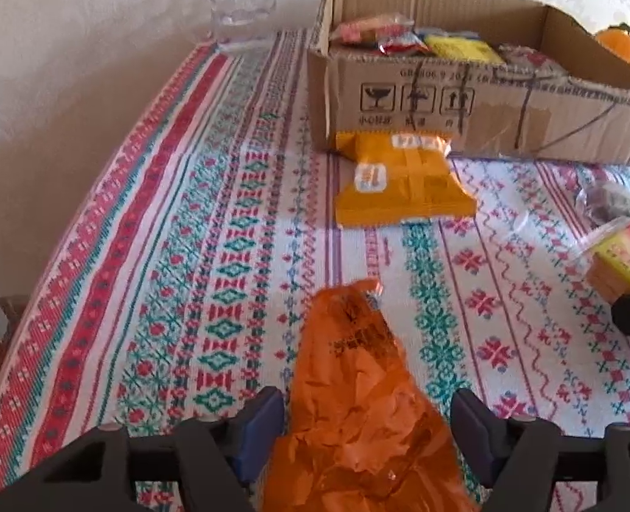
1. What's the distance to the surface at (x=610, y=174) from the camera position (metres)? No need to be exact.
About 0.28 m from the camera.
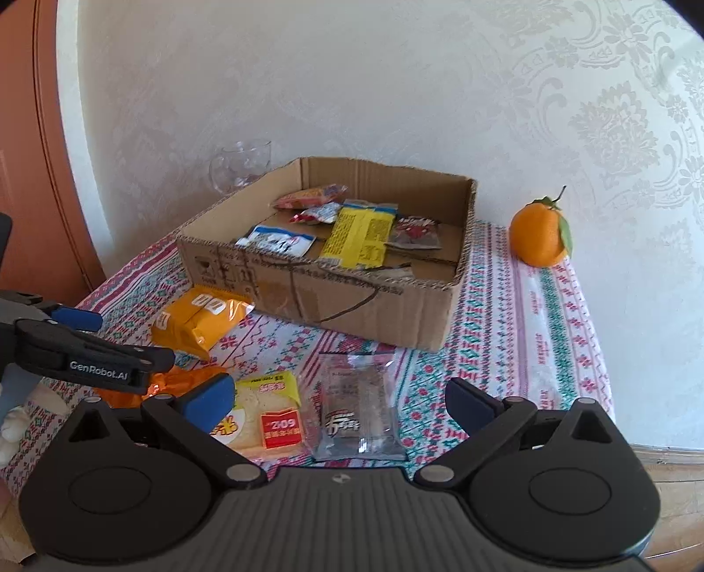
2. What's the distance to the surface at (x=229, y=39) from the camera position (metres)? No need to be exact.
About 0.39 m from the camera.
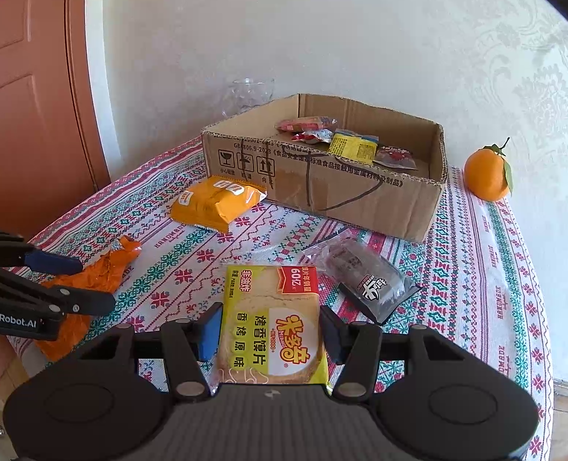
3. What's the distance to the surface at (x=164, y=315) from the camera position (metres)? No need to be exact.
About 0.17 m from the camera.
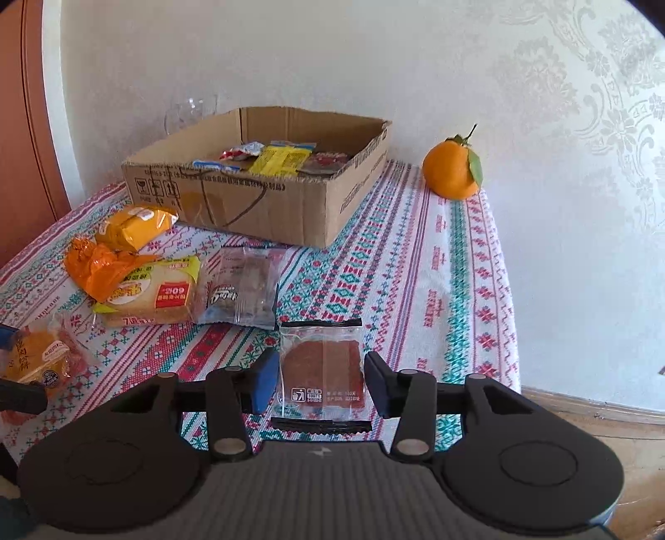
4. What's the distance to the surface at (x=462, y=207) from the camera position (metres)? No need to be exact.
About 0.37 m from the camera.
